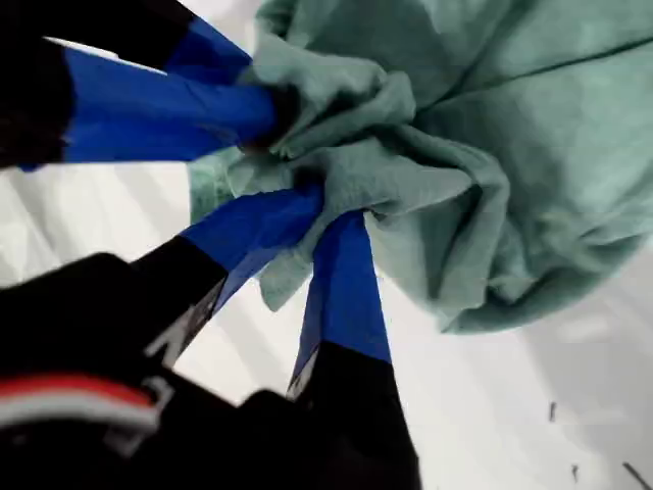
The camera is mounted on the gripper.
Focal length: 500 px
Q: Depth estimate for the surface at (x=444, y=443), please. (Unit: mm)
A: 289 millimeters
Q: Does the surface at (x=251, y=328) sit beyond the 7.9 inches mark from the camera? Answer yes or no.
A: yes
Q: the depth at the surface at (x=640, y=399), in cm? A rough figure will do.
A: 22 centimeters
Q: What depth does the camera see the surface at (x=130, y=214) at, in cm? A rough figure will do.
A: 46 centimeters
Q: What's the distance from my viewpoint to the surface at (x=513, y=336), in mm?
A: 247 millimeters
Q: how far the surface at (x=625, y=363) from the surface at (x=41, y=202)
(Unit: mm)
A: 554 millimeters
